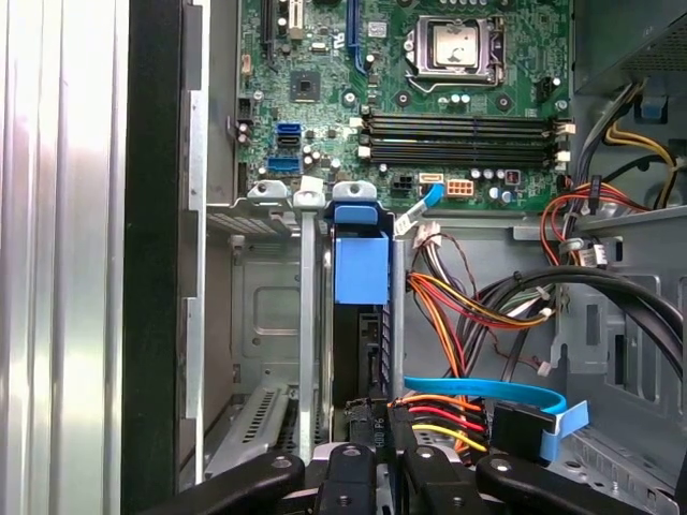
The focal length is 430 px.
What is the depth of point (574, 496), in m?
0.092
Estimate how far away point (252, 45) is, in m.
0.305
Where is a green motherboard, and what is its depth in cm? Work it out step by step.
Pixel: (402, 96)
Endpoints: (238, 105), (568, 105)
Size in pixels = 568 - 238 = 330 px
Real size ≈ 24.2 cm
Depth = focal length · real size / size in pixels = 430 · 24.2 / 330 = 31.5 cm
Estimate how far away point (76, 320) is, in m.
0.315
